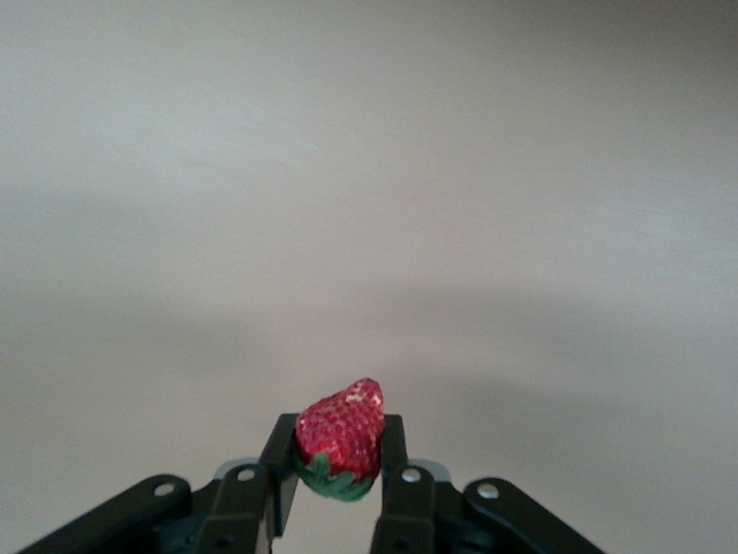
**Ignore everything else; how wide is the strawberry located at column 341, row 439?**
Looks like 27mm.

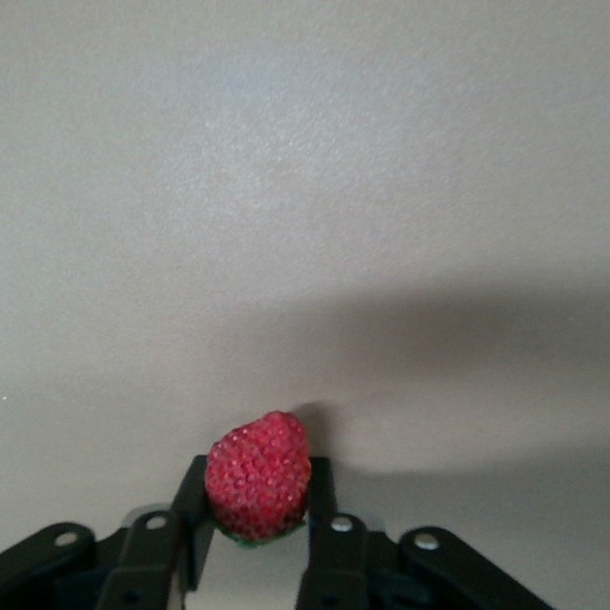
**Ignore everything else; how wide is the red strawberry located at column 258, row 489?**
Looks like 29mm.

